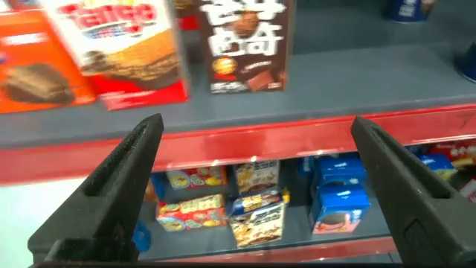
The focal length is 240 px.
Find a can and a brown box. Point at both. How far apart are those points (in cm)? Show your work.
Can: at (407, 11), depth ≈ 37.3 cm
Brown box: at (245, 30), depth ≈ 23.5 cm
Offset in the image plane ≈ 27.3 cm
Depth offset = 37.3 − 23.5 = 13.8 cm
Total distance = √(offset in the image plane² + depth offset²) = √(27.3² + 13.8²) = 30.6 cm
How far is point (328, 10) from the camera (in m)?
0.44
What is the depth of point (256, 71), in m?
0.27
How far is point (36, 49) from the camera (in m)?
0.24
